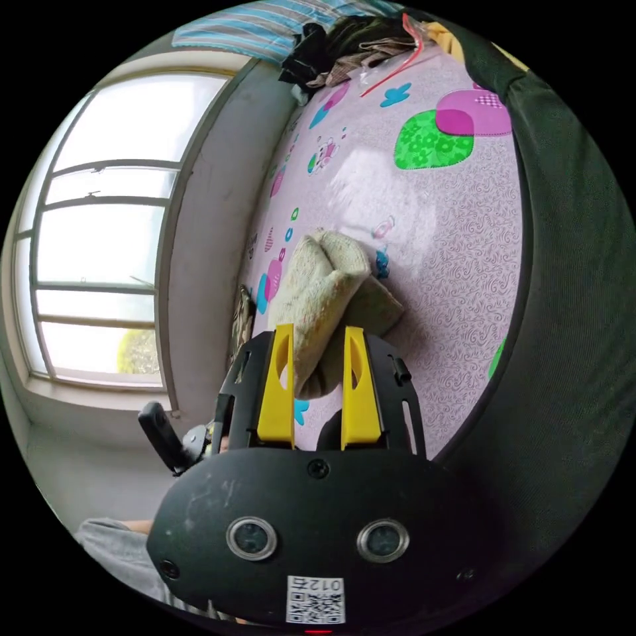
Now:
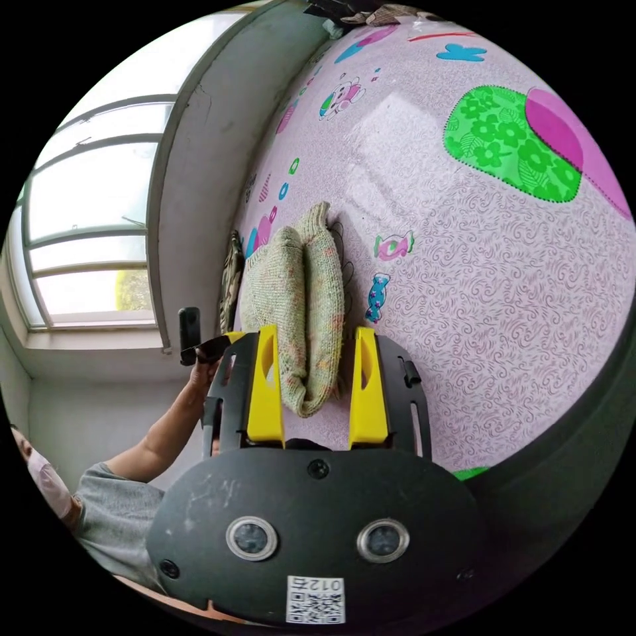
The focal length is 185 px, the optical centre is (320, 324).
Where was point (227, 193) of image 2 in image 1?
[230, 255]
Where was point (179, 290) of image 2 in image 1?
[188, 350]
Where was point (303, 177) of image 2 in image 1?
[305, 218]
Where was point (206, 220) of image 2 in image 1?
[213, 280]
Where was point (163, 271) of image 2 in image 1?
[172, 330]
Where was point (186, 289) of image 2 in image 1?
[195, 349]
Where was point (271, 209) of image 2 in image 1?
[280, 251]
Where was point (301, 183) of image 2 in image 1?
[304, 223]
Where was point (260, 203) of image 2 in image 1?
[266, 252]
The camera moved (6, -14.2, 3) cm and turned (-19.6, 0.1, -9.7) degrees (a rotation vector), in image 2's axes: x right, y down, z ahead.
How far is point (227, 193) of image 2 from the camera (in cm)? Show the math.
Same point in image 1: (230, 255)
Lens distortion: too large to triangulate
Depth by eye: about 88.9 cm
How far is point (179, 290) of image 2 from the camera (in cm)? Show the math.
Same point in image 1: (188, 350)
Lens distortion: too large to triangulate
Depth by eye: about 119.1 cm
